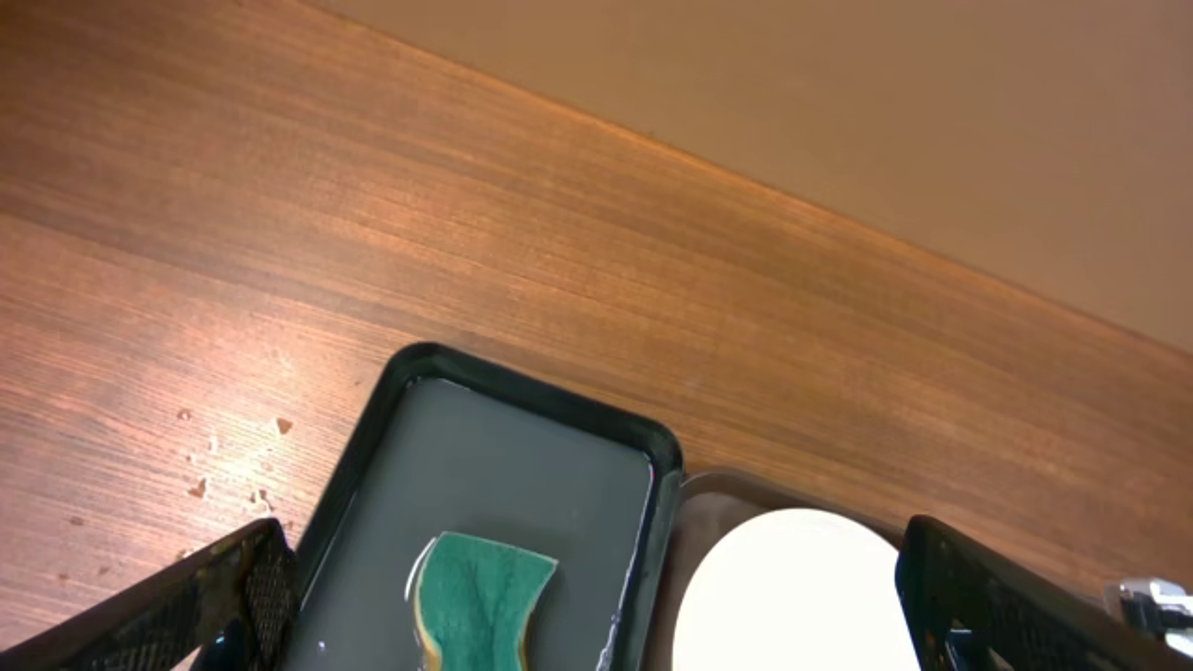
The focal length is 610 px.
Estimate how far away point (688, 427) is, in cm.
42.1
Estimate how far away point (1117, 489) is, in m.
0.47
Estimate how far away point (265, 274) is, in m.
0.41
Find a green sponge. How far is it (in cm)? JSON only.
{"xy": [481, 595], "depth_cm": 33.2}
